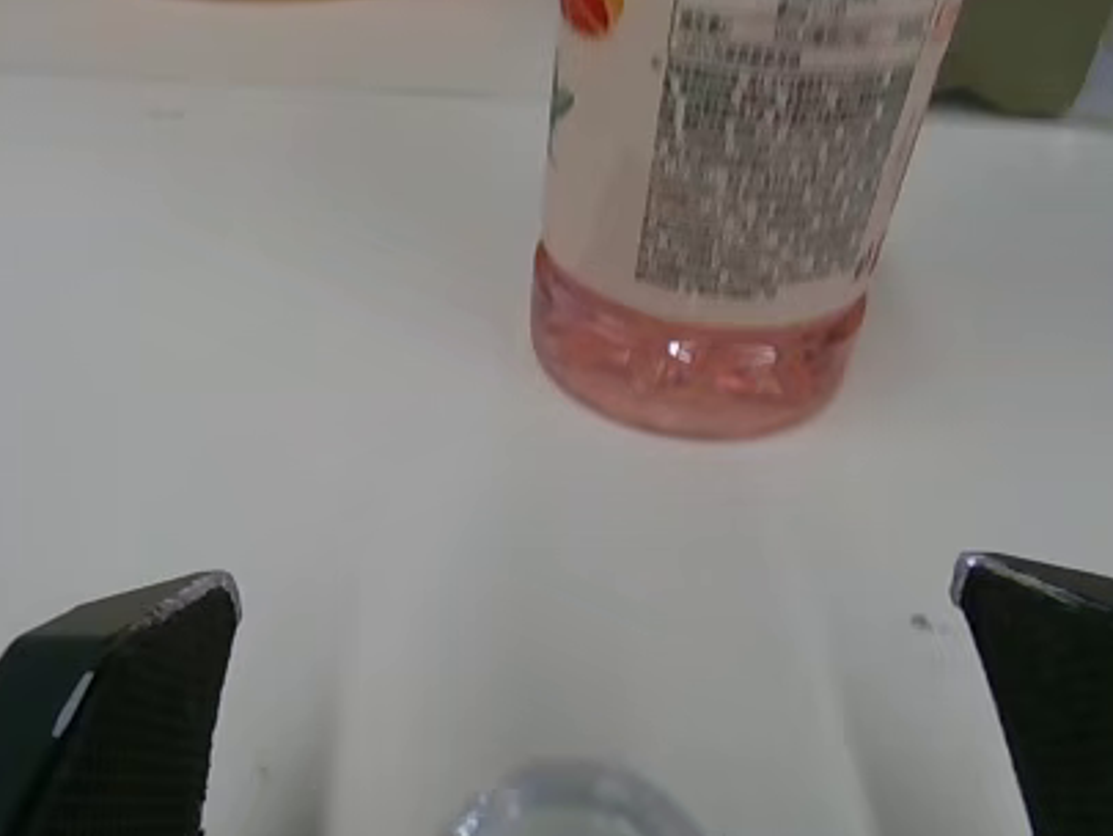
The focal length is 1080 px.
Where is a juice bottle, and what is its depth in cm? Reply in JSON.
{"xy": [757, 28], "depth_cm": 14.3}
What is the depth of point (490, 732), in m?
0.14
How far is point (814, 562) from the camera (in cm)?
16.9
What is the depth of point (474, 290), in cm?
22.1
